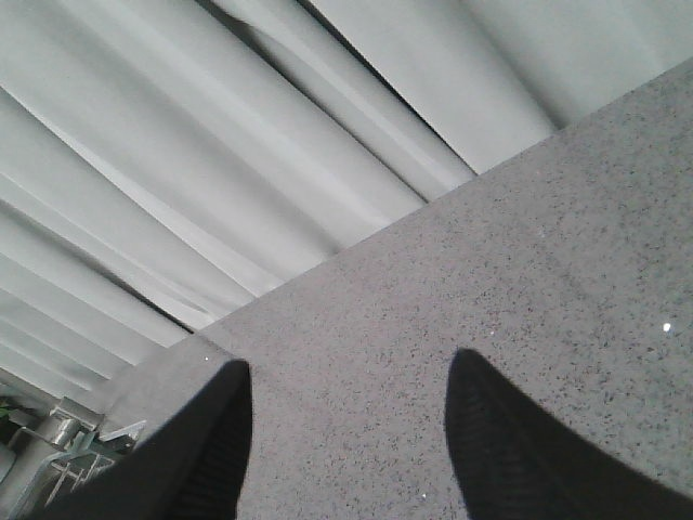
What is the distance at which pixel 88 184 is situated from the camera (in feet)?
2.543

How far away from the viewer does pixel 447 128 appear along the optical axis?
556mm

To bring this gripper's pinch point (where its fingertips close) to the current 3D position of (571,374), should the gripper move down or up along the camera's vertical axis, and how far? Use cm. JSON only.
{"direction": "down", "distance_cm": 4.8}

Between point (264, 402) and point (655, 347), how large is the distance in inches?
17.30

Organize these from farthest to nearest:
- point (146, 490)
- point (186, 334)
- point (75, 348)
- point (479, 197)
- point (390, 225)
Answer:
1. point (75, 348)
2. point (186, 334)
3. point (390, 225)
4. point (479, 197)
5. point (146, 490)

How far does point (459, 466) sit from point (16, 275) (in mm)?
1155

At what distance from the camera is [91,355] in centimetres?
123.9

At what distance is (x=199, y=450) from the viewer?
0.257ft

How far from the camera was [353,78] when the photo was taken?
54.5 centimetres

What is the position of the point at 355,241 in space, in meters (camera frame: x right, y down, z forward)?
(0.007, -0.011, 0.725)

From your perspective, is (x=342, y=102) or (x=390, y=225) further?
(x=390, y=225)

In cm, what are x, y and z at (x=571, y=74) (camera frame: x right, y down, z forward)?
(21.0, -16.6, 50.7)

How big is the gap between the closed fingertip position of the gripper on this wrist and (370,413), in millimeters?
368

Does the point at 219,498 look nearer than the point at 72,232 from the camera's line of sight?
Yes

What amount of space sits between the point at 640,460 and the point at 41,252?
99.6 centimetres

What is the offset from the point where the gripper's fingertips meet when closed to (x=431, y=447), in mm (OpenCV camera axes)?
(59, 114, 272)

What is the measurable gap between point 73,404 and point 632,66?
113.2 cm

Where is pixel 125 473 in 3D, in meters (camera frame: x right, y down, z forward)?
(-0.031, 0.031, 0.073)

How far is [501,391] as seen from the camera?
0.093 meters

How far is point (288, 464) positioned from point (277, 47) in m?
0.422

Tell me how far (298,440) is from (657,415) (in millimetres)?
337

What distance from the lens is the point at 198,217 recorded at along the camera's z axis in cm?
74.7

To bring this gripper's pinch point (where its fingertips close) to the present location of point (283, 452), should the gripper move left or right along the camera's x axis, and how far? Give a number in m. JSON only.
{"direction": "left", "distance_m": 0.068}

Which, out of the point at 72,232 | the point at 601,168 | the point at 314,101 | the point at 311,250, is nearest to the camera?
the point at 601,168

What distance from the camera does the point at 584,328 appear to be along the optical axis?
1.166 feet

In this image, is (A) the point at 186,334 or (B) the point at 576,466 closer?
(B) the point at 576,466

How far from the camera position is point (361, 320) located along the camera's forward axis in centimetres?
58.2
